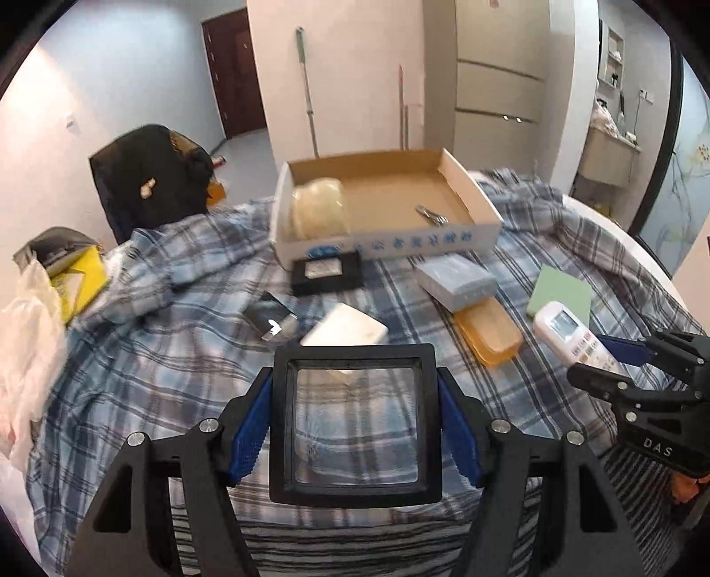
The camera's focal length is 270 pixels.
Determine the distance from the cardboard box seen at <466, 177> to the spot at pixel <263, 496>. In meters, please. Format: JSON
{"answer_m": 0.394}
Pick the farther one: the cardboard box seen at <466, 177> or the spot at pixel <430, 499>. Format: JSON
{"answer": "cardboard box seen at <466, 177>"}
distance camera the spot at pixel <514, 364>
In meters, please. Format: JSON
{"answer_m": 0.192}
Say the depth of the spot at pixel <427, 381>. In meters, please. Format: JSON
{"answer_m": 0.102}
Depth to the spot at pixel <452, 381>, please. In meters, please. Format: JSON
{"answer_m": 0.098}
